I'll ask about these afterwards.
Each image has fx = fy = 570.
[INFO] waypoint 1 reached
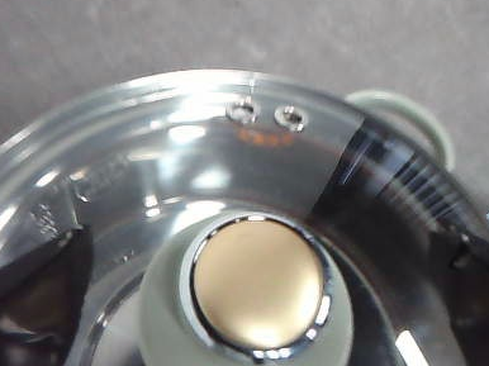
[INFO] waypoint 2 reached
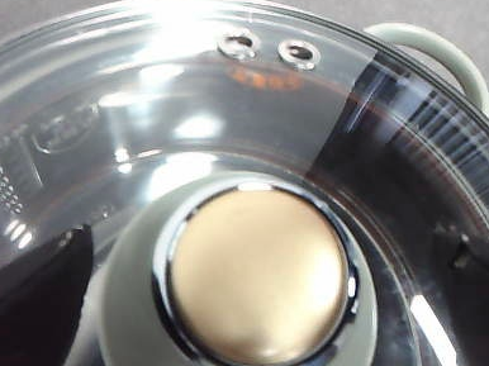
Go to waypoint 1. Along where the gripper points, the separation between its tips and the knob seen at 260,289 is 1.2 inches.
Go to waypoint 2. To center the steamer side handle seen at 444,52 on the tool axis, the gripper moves 3.2 inches to the right and 0.4 inches up.
